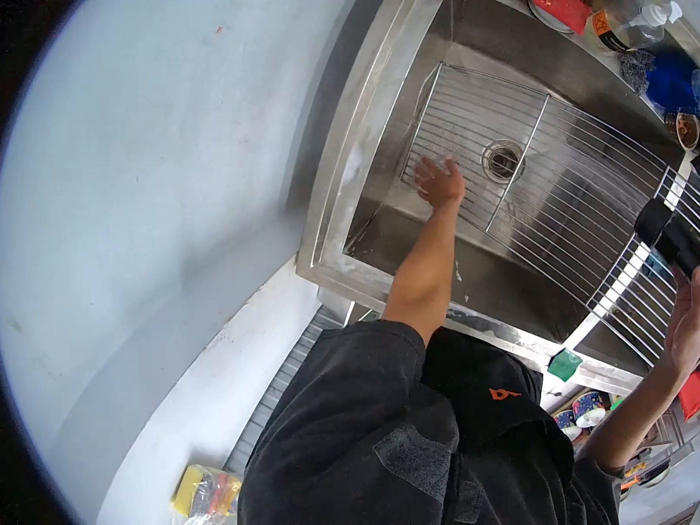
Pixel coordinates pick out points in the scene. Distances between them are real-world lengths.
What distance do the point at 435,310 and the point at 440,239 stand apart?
5.23 inches

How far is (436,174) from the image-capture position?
1.855ft

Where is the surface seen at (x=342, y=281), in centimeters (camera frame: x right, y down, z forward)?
(-1.5, 3.6, 50.6)

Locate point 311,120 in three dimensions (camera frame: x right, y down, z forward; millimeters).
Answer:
(-89, -287, 493)

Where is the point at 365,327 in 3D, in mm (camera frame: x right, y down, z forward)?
(15, 70, 284)

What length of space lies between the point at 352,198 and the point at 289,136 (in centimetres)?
18.3

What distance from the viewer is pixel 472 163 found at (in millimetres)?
573

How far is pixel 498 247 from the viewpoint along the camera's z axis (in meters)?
0.644

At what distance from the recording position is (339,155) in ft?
1.274

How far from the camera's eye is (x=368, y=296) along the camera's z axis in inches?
19.58

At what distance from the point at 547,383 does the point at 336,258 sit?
2.066m

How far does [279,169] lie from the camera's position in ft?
1.613

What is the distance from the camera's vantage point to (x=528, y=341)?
17.60 inches

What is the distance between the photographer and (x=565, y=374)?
436mm

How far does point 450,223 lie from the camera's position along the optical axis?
442mm
